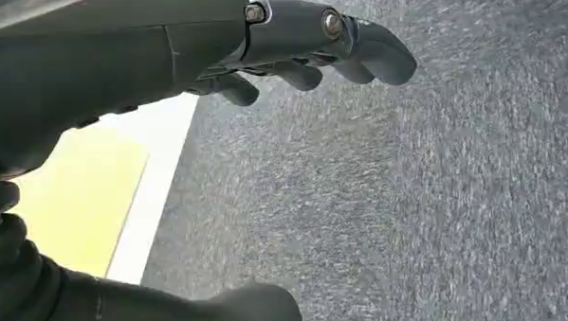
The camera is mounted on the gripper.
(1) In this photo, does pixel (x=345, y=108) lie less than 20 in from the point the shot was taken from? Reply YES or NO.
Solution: NO
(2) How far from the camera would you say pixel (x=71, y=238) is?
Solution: approx. 1420 mm
